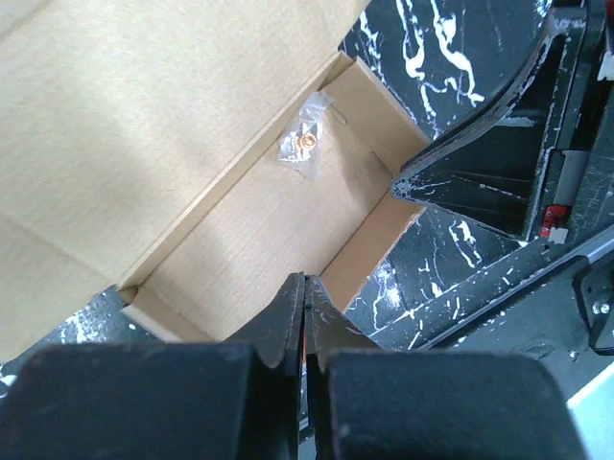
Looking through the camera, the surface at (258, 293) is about 0.249 m away.
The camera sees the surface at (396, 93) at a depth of 0.285 m.
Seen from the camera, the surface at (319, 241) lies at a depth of 0.264 m.
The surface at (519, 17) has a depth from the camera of 0.331 m.
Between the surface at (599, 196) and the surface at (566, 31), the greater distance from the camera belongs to the surface at (599, 196).
